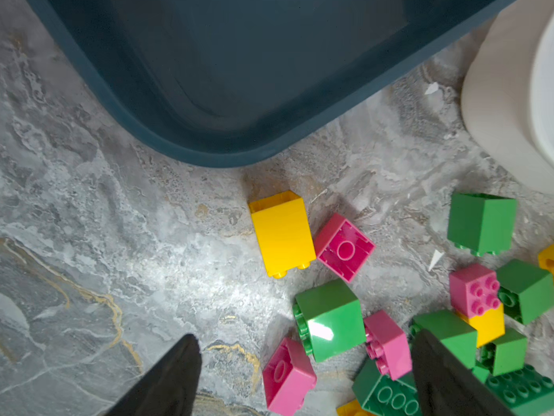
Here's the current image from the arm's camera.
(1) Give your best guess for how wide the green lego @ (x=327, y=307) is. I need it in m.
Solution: It measures about 0.045 metres.
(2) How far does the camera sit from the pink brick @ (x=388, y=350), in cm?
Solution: 19.7 centimetres.
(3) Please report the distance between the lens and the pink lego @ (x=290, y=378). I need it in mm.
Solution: About 177 millimetres from the camera.
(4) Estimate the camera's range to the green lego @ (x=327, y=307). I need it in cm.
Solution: 18.1 centimetres.
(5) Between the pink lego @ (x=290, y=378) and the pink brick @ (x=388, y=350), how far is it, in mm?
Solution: That's roughly 74 millimetres.
